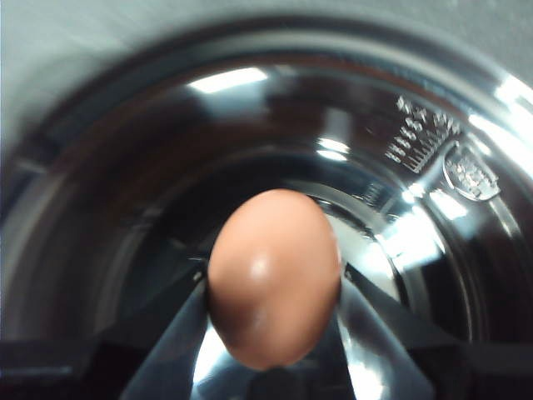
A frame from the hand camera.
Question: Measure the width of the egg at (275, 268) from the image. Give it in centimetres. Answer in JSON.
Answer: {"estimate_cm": 3.9}

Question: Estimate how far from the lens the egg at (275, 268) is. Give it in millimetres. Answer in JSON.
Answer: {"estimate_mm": 102}

